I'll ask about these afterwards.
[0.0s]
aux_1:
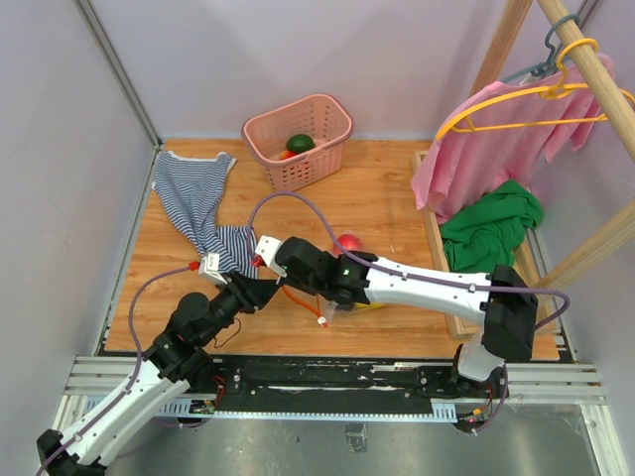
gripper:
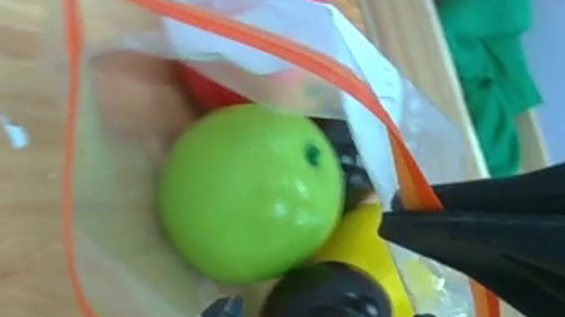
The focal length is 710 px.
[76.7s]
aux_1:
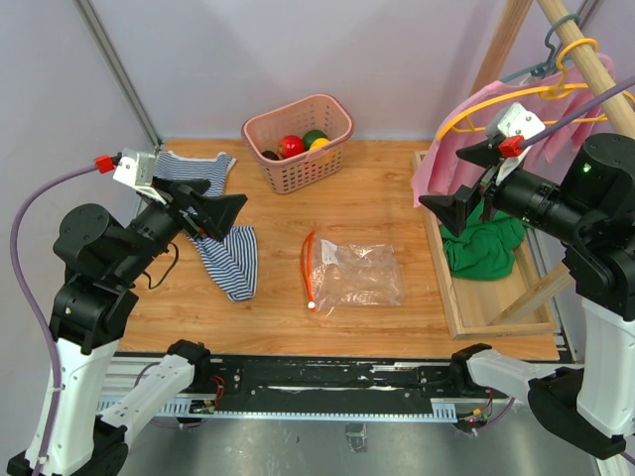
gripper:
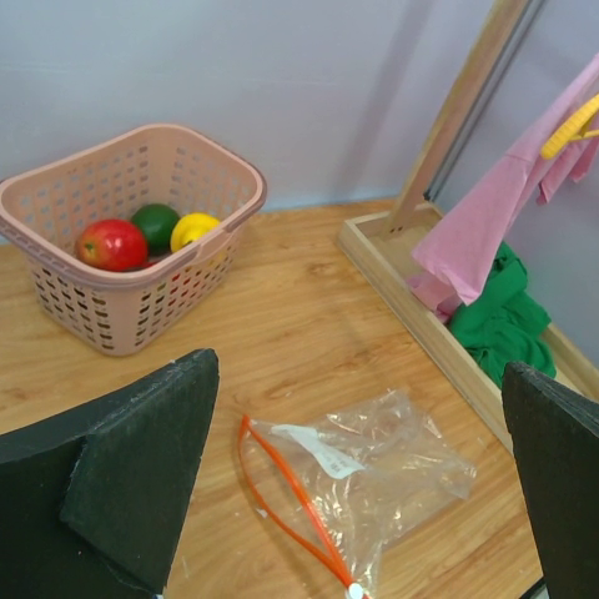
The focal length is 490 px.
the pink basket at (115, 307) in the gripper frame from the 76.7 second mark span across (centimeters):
29.9
